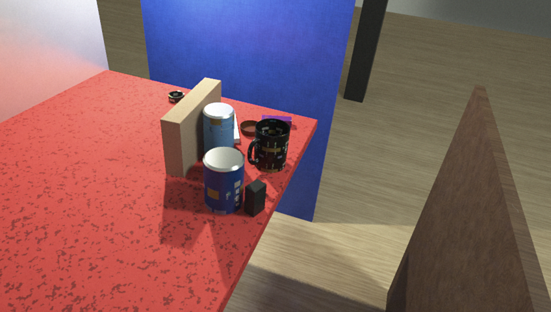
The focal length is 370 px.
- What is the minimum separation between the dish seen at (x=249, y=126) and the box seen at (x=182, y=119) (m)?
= 0.047
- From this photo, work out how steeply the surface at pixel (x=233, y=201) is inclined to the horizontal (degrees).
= 90
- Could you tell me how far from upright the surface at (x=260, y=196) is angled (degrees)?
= 0
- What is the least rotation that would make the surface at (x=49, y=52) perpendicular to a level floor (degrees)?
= 0
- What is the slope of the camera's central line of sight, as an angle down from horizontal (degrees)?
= 35
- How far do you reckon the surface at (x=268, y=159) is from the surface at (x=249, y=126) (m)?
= 0.195
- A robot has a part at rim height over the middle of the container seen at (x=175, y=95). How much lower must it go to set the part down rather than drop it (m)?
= 0.017
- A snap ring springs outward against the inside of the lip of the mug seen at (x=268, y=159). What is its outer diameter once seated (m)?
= 0.073
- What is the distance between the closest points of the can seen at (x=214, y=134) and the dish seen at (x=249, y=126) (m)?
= 0.074
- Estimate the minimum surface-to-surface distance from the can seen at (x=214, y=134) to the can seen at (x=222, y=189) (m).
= 0.085
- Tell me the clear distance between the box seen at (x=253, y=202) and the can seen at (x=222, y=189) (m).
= 0.008
